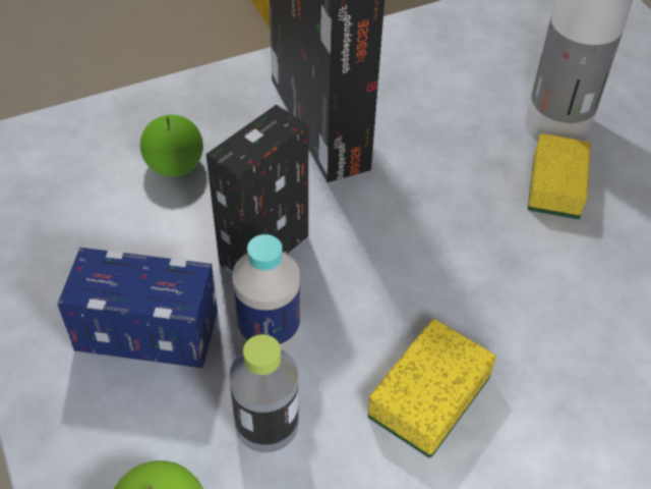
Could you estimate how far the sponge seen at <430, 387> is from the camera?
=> 0.822 meters.
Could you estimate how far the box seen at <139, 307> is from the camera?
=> 0.822 meters.
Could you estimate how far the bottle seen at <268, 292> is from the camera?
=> 0.816 meters.
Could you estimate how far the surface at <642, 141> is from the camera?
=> 1.079 meters.
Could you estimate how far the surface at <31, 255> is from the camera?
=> 0.957 meters.
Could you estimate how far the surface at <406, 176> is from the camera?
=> 1.037 meters.
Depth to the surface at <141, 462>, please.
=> 0.814 meters.
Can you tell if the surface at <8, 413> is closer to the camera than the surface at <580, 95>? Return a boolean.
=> True
